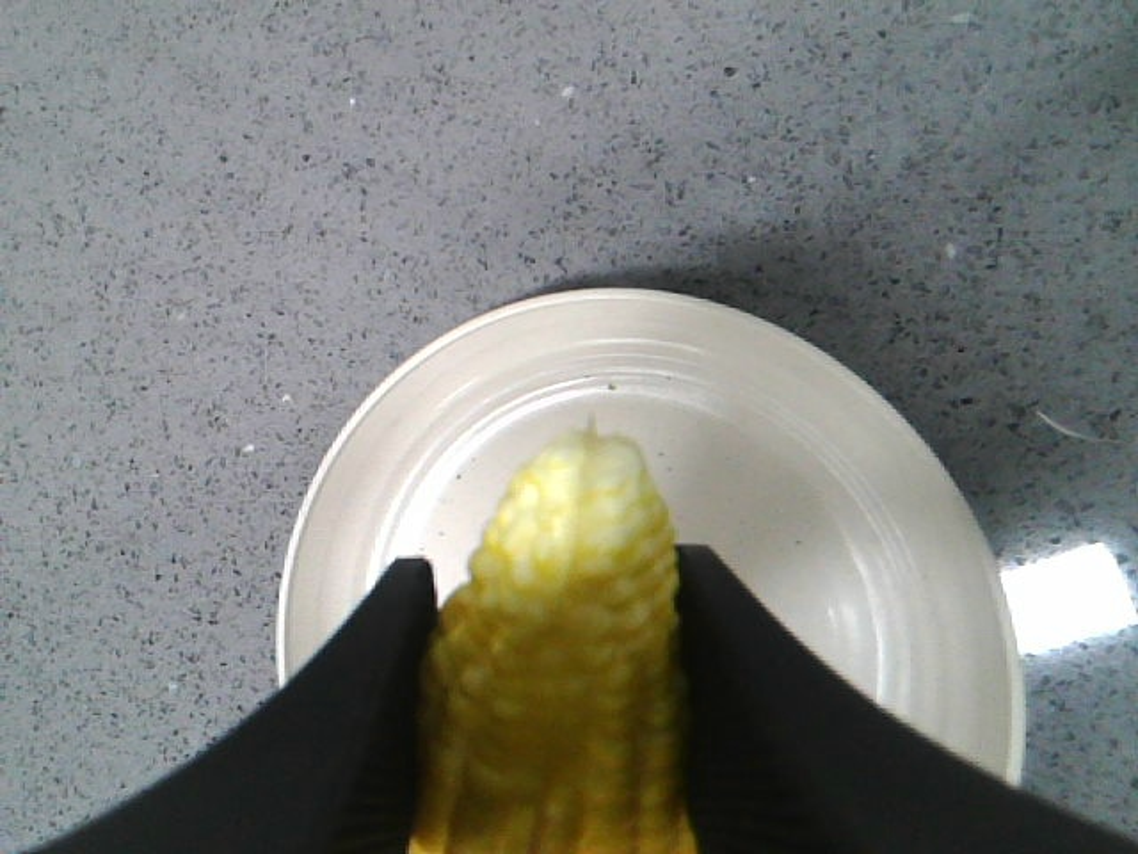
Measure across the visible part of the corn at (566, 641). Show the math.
Actual span ≈ 2.9 cm
Endpoints: (432, 641), (676, 641)
Apparent span = 676 − 432 = 244 px
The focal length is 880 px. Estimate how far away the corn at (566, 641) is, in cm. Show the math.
Depth = focal length × actual span ÷ apparent span = 880 × 2.9 ÷ 244 = 10.5 cm
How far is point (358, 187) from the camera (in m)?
0.28
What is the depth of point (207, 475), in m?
0.29
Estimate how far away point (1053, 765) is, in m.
0.21
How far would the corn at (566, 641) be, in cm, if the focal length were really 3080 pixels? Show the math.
Depth = focal length × actual span ÷ apparent span = 3080 × 2.9 ÷ 244 = 36.6 cm
